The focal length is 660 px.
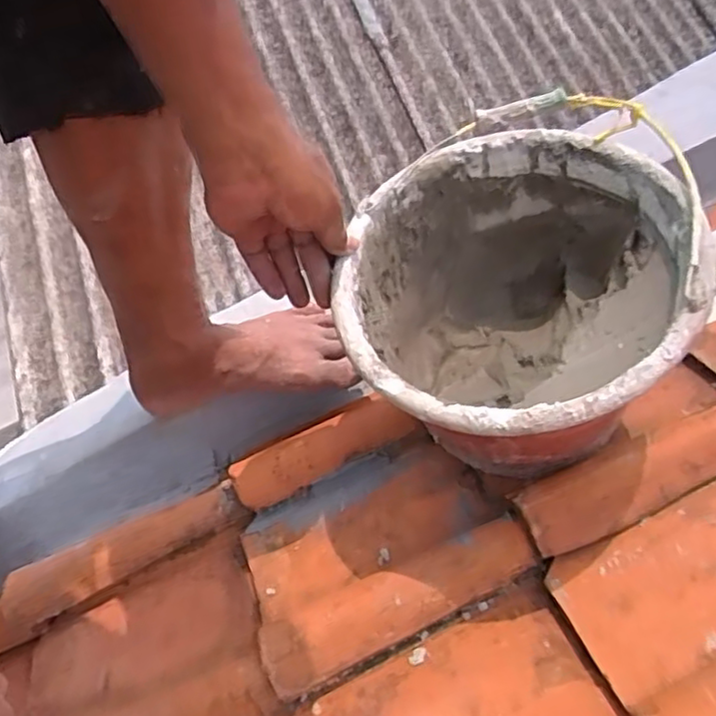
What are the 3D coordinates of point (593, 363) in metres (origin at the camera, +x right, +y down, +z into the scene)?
(0.178, 0.003, 0.494)

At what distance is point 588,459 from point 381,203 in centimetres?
27.9

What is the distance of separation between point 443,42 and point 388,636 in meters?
1.64

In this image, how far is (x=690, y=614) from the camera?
1.553ft

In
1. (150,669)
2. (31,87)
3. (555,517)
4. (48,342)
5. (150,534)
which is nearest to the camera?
(31,87)

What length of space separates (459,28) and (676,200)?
59.73 inches

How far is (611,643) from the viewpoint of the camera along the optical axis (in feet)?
1.58

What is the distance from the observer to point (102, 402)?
30.00 inches

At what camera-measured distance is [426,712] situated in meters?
0.50

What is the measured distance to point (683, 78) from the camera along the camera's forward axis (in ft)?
2.67

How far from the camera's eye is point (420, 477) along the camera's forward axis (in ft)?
2.10

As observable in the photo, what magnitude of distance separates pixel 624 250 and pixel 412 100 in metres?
1.23

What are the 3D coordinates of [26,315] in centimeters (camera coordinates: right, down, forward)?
(-67.4, -9.2, 135.4)

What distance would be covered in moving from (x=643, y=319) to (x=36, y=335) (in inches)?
47.58

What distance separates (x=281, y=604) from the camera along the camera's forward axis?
1.933ft

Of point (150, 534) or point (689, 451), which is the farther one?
point (150, 534)

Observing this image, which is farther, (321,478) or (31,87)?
(321,478)

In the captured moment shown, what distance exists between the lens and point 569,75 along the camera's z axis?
5.672 feet

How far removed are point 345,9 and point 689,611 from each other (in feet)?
5.71

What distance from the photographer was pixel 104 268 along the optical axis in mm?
588

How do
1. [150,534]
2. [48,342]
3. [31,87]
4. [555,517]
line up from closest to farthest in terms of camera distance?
[31,87] → [555,517] → [150,534] → [48,342]

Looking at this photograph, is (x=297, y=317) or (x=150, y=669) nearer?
(x=150, y=669)

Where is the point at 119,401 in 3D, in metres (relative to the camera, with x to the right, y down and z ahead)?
(-0.268, 0.047, 0.751)
